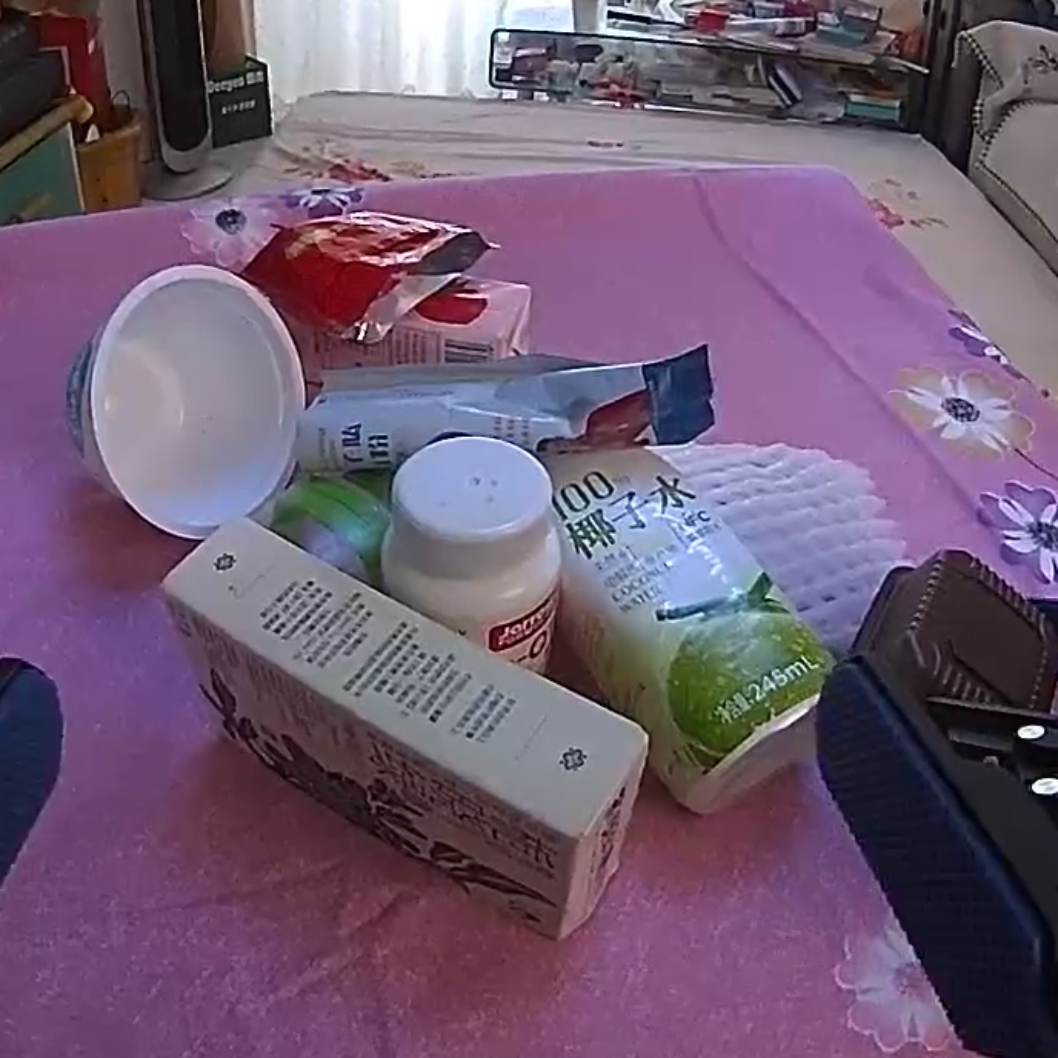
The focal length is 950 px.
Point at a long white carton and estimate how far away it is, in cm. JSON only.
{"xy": [397, 708], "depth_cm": 19.2}
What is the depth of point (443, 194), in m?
0.530
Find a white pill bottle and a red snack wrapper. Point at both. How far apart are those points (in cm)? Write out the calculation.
White pill bottle: pixel (474, 546), depth ≈ 22.0 cm
Red snack wrapper: pixel (366, 262), depth ≈ 36.8 cm
Difference in the image plane ≈ 9.7 cm
Depth difference = 36.8 − 22.0 = 14.8 cm
Straight-line distance = √(difference in the image plane² + depth difference²) = √(9.7² + 14.8²) = 17.7 cm
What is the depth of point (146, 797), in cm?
24.6
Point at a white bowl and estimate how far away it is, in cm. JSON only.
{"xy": [189, 400], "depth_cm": 35.9}
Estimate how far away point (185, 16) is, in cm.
225.3
